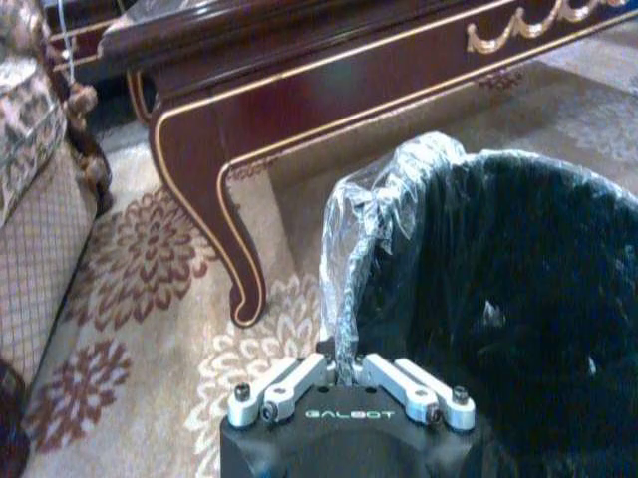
[INFO] the spot at pixel <596, 402> depth value: 9 in.
[INFO] less depth (the spot at pixel <139, 213> vs the spot at pixel <173, 309>): The spot at pixel <173, 309>.
[INFO] 3D distance between the spot at pixel <596, 402> and the spot at pixel <382, 248>: 7 in.
[INFO] the spot at pixel <382, 248> observed depth: 8 in.
